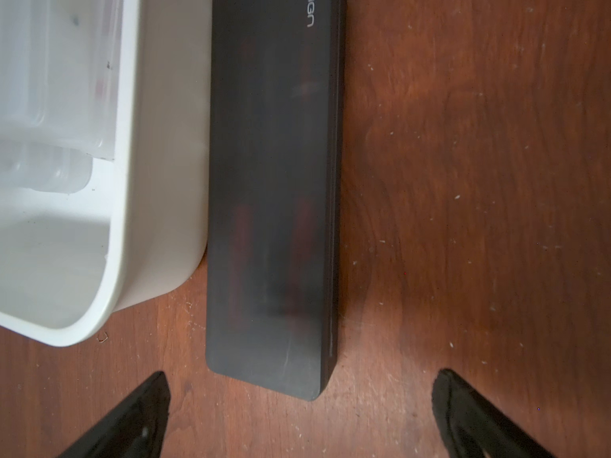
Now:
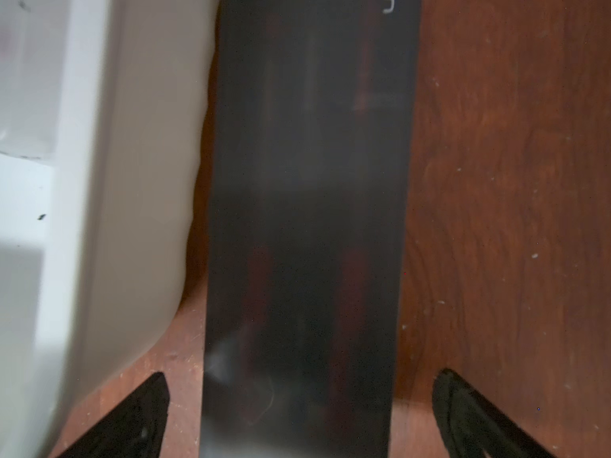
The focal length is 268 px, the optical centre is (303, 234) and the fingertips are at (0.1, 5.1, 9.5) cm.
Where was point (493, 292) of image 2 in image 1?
[423, 230]
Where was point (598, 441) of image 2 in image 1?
[524, 356]
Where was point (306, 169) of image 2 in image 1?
[269, 145]
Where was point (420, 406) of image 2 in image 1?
[370, 326]
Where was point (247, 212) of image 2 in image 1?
[232, 181]
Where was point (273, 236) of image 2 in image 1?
[250, 197]
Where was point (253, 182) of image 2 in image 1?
[235, 158]
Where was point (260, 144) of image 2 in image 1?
[238, 130]
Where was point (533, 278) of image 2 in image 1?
[457, 216]
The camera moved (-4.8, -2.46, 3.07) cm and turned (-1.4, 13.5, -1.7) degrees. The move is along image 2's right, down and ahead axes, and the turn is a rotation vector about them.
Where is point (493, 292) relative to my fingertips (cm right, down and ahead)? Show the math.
Match in image 1: (423, 230)
Lens distortion: small
Without the rotation = (423, 230) rotated by (1.4, -13.5, 1.7) degrees = (353, 226)
Parallax in x = 353 − 493 = -140 px
Pixels from centre = 353 − 303 = 50 px
Depth = (focal length × move right − pixels from centre × move ahead) / parallax = (268 × (-4.8) − 50 × 3.07) / (-140) = (-1286.4 − 153.5) / (-140) = -1439.9 / (-140) = 10.3 cm
Right of the camera = (x − centre x) × depth / focal length = (493 − 303) × 10.3 / 268 = 7.3 cm
Down from the camera = (y − centre y) × depth / focal length = (292 − 234) × 10.3 / 268 = 2.2 cm
From the fingertips = (right, down, depth) − fingertips = (7.3, 2.2, 10.3) − (0.1, 5.1, 9.5) = (7.2, -2.9, 0.8) cm
If I closed now, would that point be between the fingertips? no
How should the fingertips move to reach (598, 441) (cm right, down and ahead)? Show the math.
Match in image 1: (524, 356)
Lens distortion: small
Without the rotation = (524, 356) rotated by (1.4, -13.5, 1.7) degrees = (429, 336)
Parallax in x = 429 − 598 = -169 px
Pixels from centre = 429 − 303 = 126 px
Depth = (focal length × move right − pixels from centre × move ahead) / parallax = (268 × (-4.8) − 126 × 3.07) / (-169) = (-1286.4 − 386.82) / (-169) = -1673.22 / (-169) = 9.9 cm
Right of the camera ≈ 11.0 cm
Down from the camera ≈ 7.2 cm
From the fingertips = (right, down, depth) − fingertips = (11.0, 7.2, 9.9) − (0.1, 5.1, 9.5) = (10.9, 2.1, 0.4) cm
If I closed now, would that point be between the fingertips? no
